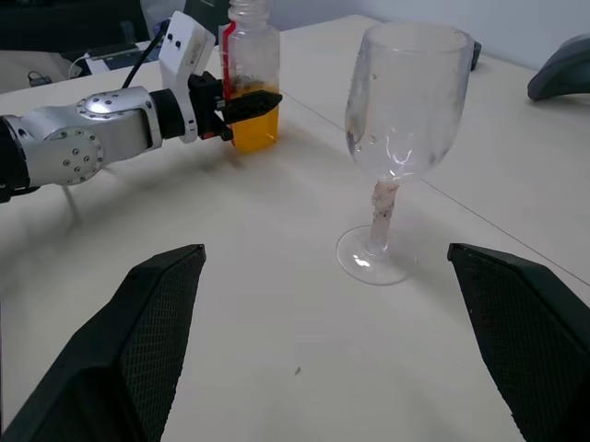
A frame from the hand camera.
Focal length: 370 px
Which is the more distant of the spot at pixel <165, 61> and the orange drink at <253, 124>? orange drink at <253, 124>
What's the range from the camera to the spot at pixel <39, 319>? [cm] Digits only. 27.2
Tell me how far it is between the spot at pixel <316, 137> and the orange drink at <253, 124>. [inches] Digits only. 3.5
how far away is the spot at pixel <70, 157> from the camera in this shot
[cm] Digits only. 30.2
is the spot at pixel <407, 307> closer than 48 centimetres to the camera yes
